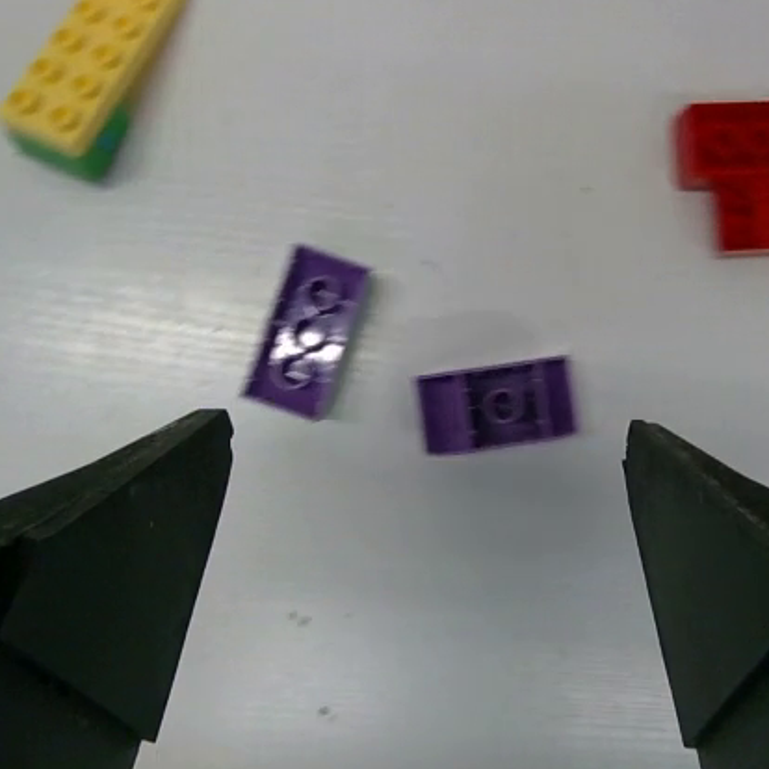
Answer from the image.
the purple lego at (324, 294) length (cm):
6.0
point-to-point distance the yellow lego at (67, 93)–the purple lego at (324, 294) (cm):
12.4
the purple lego at (324, 294)_width (cm):
3.0
the green lego at (95, 160) camera distance (cm):
29.1
the purple lego at (324, 294) observed depth (cm):
28.4
